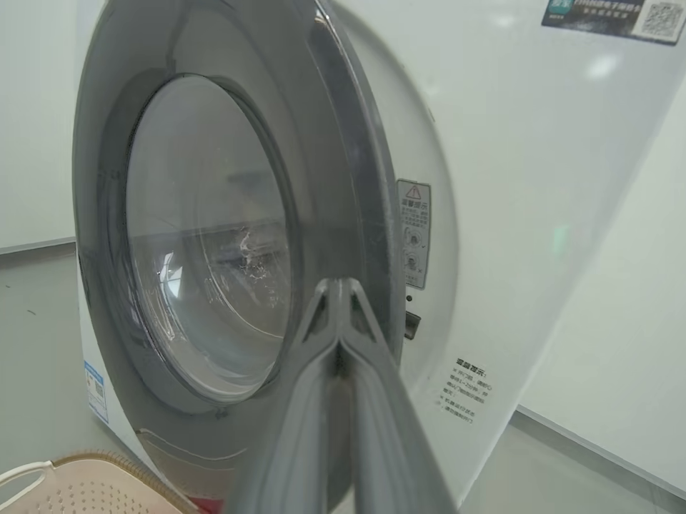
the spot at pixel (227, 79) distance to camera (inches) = 6
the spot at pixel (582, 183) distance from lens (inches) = 8
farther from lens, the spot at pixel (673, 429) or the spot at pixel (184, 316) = spot at pixel (673, 429)
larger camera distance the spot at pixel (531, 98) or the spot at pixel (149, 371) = spot at pixel (149, 371)
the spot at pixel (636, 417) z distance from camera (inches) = 28
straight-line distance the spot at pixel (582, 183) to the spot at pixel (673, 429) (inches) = 33
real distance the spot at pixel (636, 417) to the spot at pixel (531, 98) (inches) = 33
